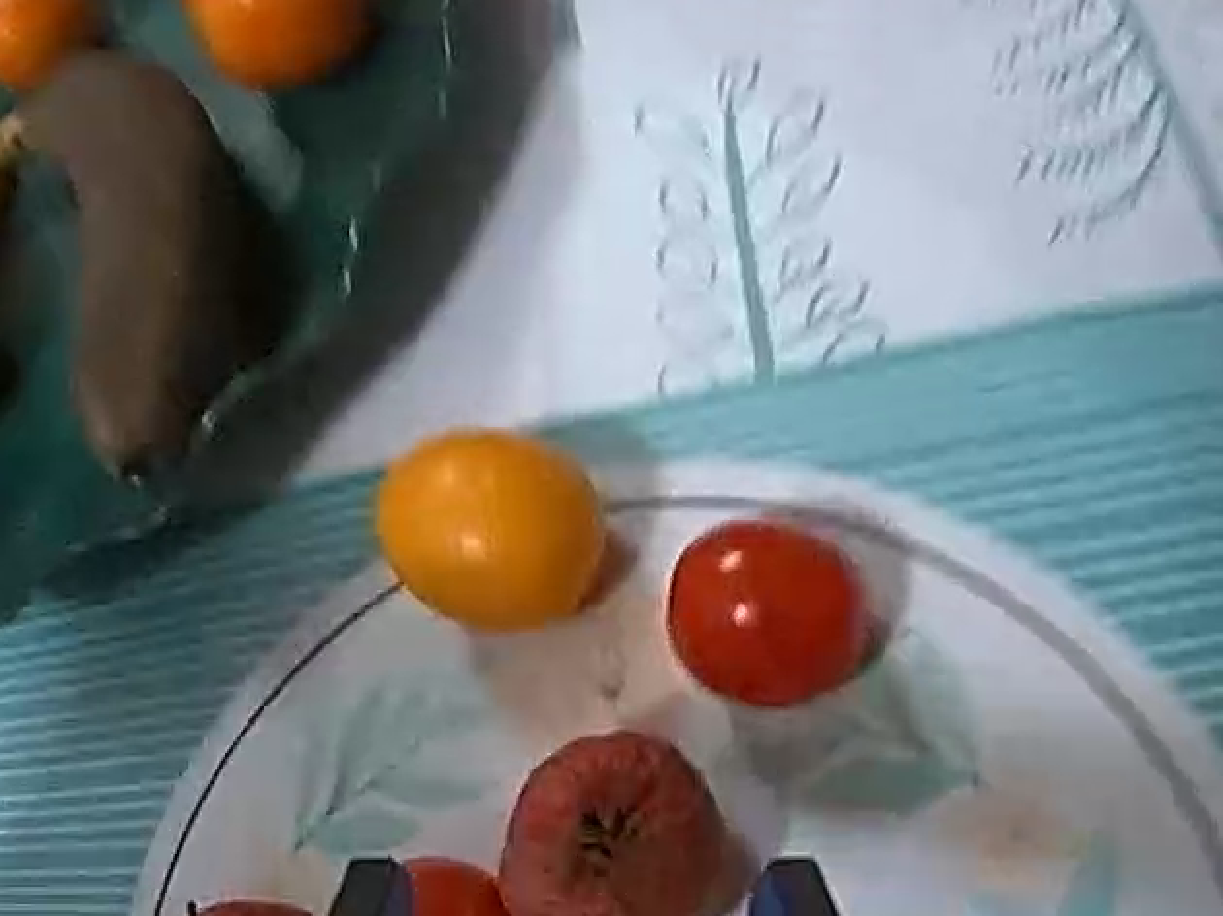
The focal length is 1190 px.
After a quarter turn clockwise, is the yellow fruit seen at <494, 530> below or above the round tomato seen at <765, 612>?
above

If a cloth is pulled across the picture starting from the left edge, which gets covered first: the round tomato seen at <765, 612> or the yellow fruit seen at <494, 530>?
the yellow fruit

